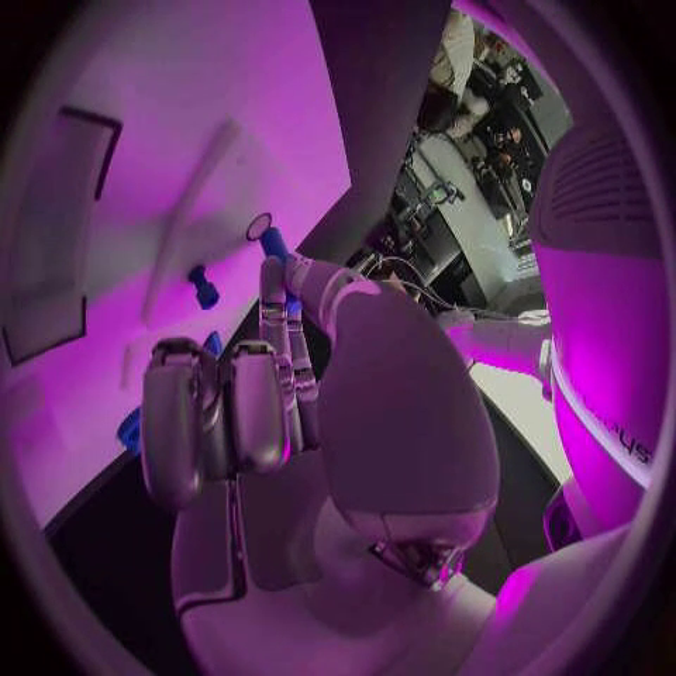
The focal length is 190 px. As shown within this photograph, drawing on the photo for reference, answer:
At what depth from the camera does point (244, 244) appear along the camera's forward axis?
0.414 feet

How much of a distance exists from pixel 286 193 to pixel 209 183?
0.07m

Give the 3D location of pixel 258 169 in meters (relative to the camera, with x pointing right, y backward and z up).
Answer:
(-0.043, -0.086, 0.075)

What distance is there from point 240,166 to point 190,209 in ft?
0.10

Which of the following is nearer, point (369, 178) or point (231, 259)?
point (231, 259)

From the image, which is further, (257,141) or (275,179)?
(275,179)

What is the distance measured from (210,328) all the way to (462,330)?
0.51 meters

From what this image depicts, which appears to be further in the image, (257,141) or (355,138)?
(355,138)

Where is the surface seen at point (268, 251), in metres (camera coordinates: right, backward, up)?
(-0.048, -0.130, 0.050)

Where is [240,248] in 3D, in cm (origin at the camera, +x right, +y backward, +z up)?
(-7.0, -12.6, 5.3)

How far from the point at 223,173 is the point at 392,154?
0.760 feet

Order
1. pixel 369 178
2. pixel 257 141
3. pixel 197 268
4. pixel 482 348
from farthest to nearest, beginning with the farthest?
pixel 482 348
pixel 369 178
pixel 197 268
pixel 257 141

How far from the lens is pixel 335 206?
215mm

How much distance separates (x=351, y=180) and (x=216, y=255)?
0.16 meters

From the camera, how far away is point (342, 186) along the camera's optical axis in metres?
0.19

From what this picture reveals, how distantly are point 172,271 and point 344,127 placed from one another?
0.14 meters

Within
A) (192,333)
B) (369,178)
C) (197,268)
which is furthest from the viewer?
(369,178)

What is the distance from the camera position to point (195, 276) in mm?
98

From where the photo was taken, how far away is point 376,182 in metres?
0.25

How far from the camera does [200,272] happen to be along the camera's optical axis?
100mm

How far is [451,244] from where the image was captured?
4.364 feet

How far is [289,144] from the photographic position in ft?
0.29

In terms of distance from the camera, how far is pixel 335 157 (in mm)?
132
